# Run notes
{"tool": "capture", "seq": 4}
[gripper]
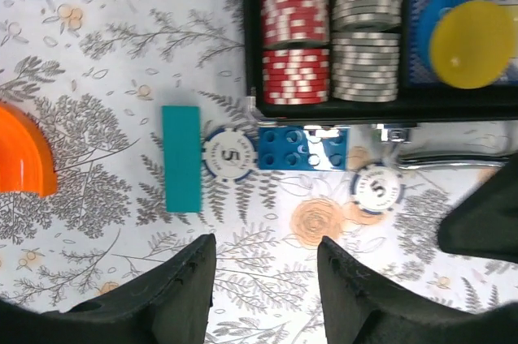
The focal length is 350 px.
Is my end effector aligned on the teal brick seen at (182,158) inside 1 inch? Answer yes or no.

no

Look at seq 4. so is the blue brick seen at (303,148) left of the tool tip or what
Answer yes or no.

no

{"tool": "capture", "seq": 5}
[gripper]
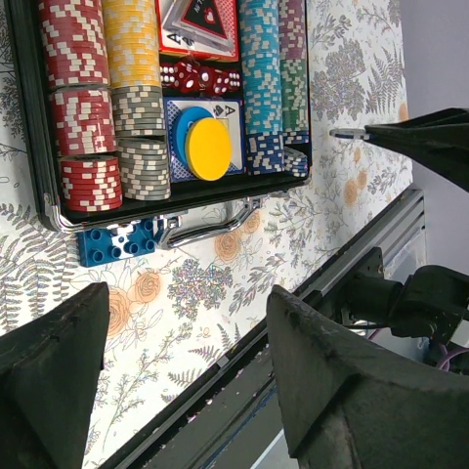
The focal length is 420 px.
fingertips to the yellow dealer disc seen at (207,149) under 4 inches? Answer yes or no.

no

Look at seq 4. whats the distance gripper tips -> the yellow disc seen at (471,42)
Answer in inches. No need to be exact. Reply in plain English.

Measured at the fingertips, my distance to the yellow disc seen at (471,42) is 7 inches.

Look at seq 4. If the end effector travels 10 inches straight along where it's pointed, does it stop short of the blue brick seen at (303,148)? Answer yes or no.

no

